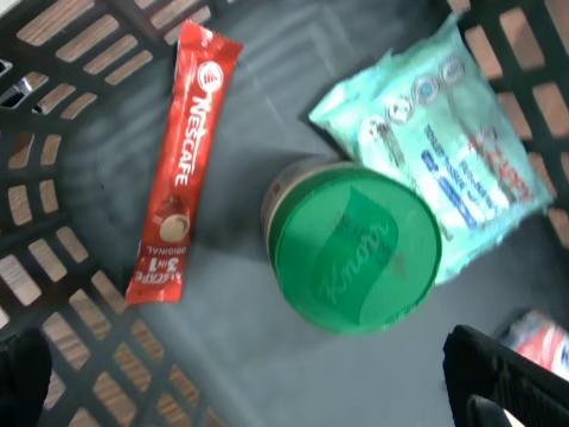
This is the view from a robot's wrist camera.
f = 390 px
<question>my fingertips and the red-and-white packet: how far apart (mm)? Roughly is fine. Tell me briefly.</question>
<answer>I estimate 232 millimetres.</answer>
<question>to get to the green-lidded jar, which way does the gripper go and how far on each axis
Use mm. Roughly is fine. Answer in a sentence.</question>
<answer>Go 37 millimetres to the right, 2 millimetres up and 44 millimetres forward.</answer>
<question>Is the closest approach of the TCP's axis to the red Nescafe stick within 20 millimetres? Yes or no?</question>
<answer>no</answer>
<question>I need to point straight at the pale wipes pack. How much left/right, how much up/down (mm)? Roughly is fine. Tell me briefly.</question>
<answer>104 millimetres to the right and 18 millimetres up, roughly.</answer>
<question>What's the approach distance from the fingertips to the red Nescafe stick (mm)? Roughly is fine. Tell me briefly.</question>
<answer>Around 125 millimetres to go.</answer>
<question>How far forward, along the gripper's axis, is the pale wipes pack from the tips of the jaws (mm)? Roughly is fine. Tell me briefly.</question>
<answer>124 millimetres along the approach axis.</answer>
